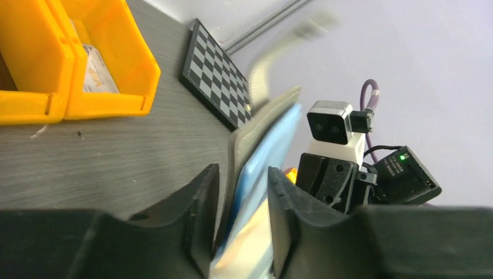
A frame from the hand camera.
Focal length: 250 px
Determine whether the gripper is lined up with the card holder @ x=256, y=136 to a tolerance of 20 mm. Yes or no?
no
